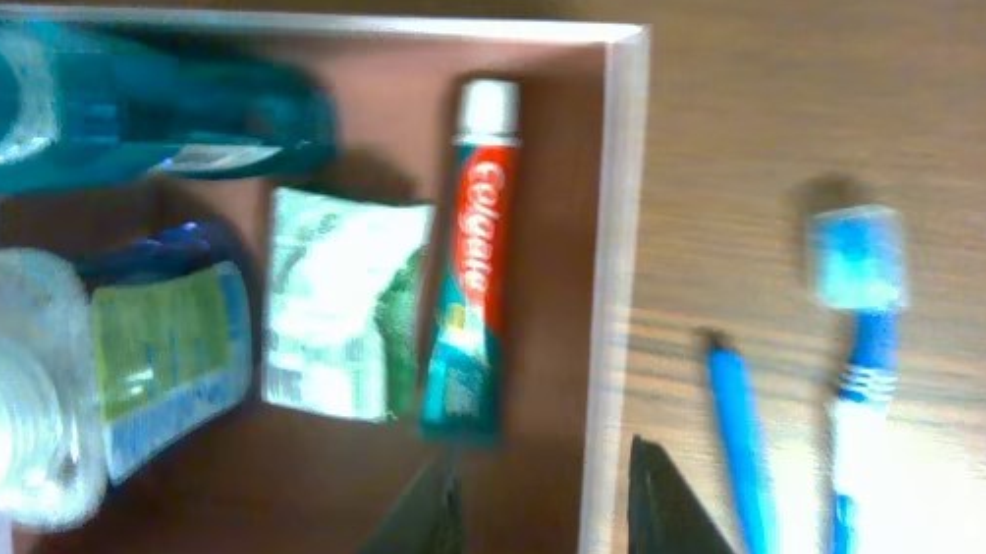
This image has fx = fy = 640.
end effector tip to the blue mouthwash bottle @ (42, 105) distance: 122 millimeters
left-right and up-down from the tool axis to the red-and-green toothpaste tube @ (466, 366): Left by 21 millimeters, down by 73 millimeters
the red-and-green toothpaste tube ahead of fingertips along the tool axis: 135 millimeters
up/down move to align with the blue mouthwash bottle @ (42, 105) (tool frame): Up by 44 millimeters
